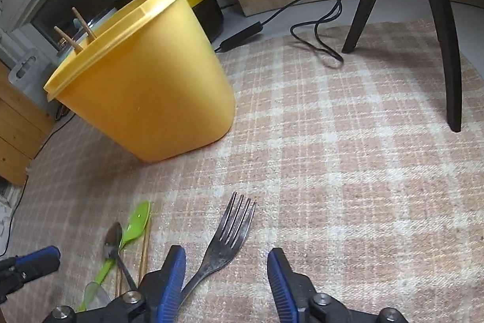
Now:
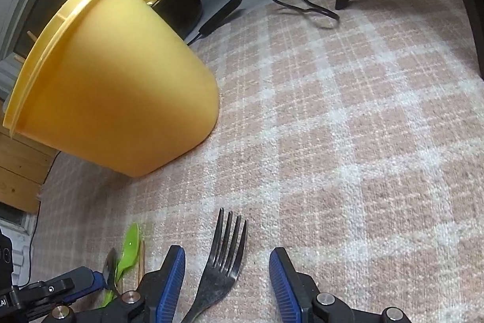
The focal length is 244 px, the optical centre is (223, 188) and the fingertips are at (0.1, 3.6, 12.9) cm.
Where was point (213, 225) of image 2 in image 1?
[222, 207]
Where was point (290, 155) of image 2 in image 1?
[291, 161]
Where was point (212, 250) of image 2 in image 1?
[220, 226]
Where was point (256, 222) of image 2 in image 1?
[259, 207]
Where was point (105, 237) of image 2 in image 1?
[107, 213]
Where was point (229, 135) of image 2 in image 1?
[241, 138]
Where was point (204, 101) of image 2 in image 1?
[224, 108]
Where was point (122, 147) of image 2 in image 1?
[150, 132]
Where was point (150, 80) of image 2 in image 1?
[192, 81]
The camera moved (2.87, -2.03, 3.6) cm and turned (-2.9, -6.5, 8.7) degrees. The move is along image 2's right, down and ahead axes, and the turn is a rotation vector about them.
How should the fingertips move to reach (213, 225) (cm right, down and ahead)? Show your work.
Match in image 1: (222, 207)
Lens distortion: small
Without the rotation = (222, 207) rotated by (2.9, 6.5, -8.7) degrees = (252, 193)
Shift in x = 252 − 213 = 39 px
Pixels from centre = 252 − 223 = 29 px
Depth = (focal length × move right − pixels from centre × move ahead) ÷ shift = (244 × 2.87 − 29 × 3.6) ÷ 39 = (700.28 − 104.4) ÷ 39 = 595.88 ÷ 39 = 15.3 cm
Right of the camera = (x − centre x) × depth ÷ focal length = (213 − 223) × 15.3 ÷ 244 = -0.6 cm
Down from the camera = (y − centre y) × depth ÷ focal length = (225 − 188) × 15.3 ÷ 244 = 2.3 cm
Offset = (right, down, depth) − fingertips = (-0.6, 2.3, 15.3) − (0.1, 3.6, 12.9) = (-0.7, -1.3, 2.4) cm
Would closing now pinch that exact spot? no
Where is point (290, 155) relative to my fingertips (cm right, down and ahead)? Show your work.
Match in image 1: (291, 161)
Lens distortion: small
Without the rotation = (291, 161) rotated by (2.9, 6.5, -8.7) degrees = (316, 135)
Shift in x = 316 − 290 = 26 px
Pixels from centre = 316 − 223 = 93 px
Depth = (focal length × move right − pixels from centre × move ahead) ÷ shift = (244 × 2.87 − 93 × 3.6) ÷ 26 = (700.28 − 334.8) ÷ 26 = 365.48 ÷ 26 = 14.1 cm
Right of the camera ≈ 4.0 cm
Down from the camera ≈ -1.9 cm
Offset = (right, down, depth) − fingertips = (4.0, -1.9, 14.1) − (0.1, 3.6, 12.9) = (3.9, -5.5, 1.2) cm
Would closing now pinch that exact spot? no
